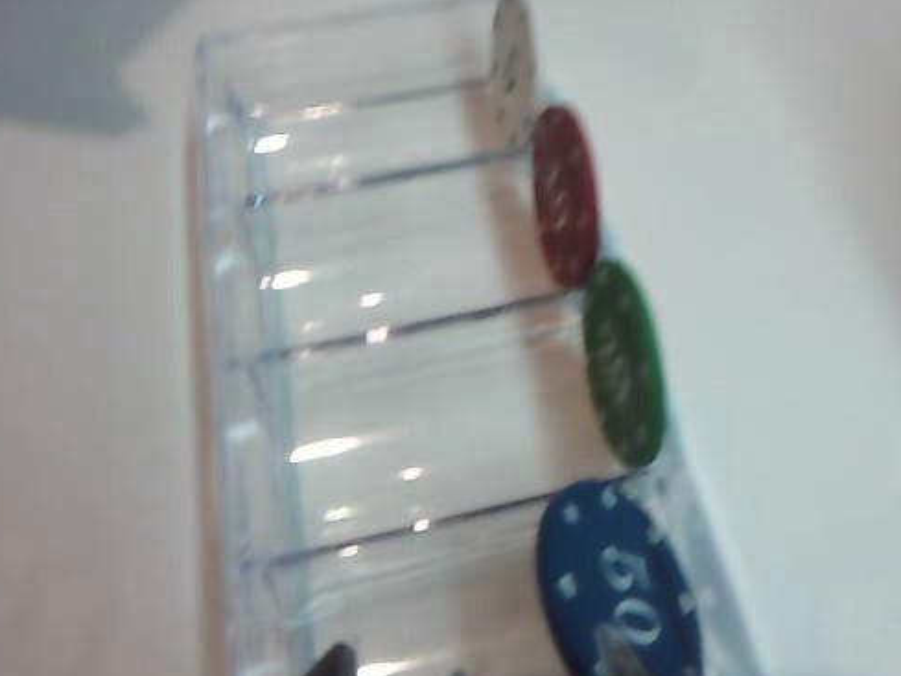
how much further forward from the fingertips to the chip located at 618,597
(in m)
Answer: Approx. 0.019 m.
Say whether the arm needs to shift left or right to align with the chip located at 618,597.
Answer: From what I can see, right.
